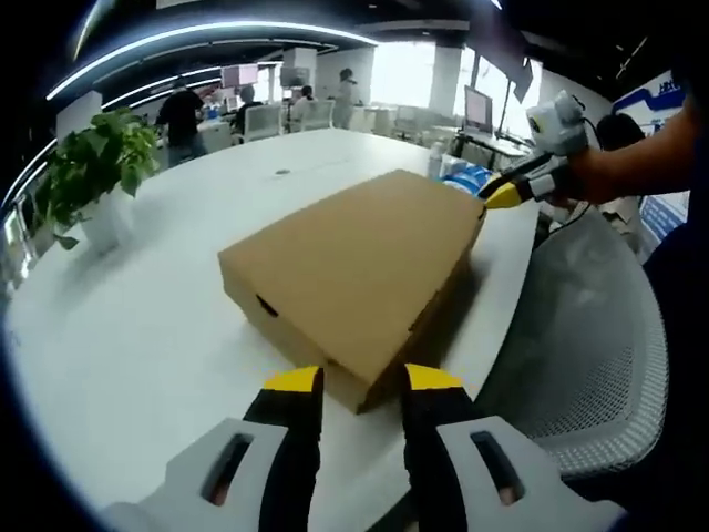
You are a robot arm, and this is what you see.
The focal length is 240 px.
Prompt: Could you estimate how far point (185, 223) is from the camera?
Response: Around 36.2 centimeters.

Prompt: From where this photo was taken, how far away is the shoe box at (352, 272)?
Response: Around 17.0 centimeters.

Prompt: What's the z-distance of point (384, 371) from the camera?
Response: Around 12.2 centimeters.

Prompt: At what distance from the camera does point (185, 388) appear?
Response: Around 15.0 centimeters.

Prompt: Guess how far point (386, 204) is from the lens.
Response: Around 25.0 centimeters.

